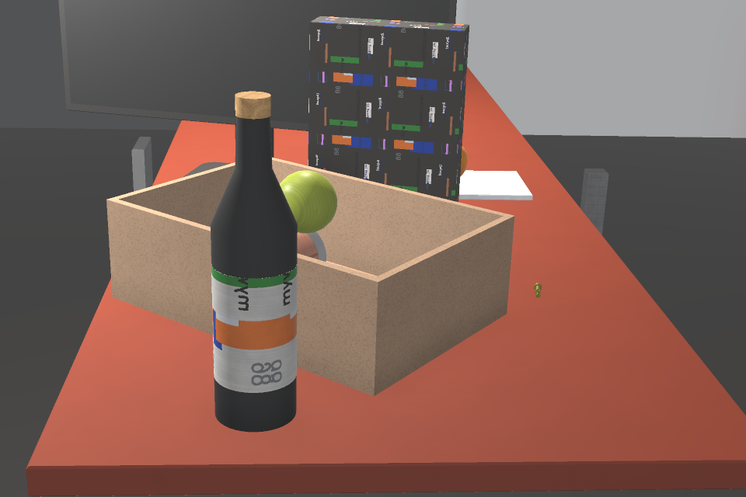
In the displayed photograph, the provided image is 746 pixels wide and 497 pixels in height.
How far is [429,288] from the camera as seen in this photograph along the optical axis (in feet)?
3.499

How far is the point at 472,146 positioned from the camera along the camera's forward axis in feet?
6.372

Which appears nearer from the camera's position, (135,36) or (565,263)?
(565,263)

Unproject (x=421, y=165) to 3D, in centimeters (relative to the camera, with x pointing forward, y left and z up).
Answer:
(132.7, -6.1, 10.5)

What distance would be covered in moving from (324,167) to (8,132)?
4.739m

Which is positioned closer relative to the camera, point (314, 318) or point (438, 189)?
point (314, 318)

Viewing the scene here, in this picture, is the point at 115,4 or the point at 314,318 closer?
the point at 314,318

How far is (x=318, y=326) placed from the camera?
1.047 m

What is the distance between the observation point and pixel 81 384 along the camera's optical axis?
40.67 inches

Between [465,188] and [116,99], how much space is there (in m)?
0.589

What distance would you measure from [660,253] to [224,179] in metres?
3.159

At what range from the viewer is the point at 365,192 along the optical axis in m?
1.292

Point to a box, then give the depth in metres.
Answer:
[388, 102], 1.308 metres

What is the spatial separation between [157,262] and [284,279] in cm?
29.9

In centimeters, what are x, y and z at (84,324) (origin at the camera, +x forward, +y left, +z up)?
(340.2, 92.9, -24.6)

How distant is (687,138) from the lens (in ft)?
19.685

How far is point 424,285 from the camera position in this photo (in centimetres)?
105.7

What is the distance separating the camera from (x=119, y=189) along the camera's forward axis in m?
4.768
